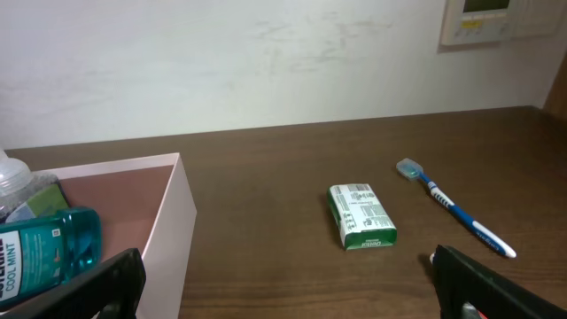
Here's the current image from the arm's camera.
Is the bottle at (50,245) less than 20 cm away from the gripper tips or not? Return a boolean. false
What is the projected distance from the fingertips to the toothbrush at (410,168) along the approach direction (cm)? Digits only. 30.7
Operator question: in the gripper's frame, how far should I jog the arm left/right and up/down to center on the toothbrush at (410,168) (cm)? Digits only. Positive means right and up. 18.8, -11.8
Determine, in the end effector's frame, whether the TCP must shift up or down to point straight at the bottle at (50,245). down
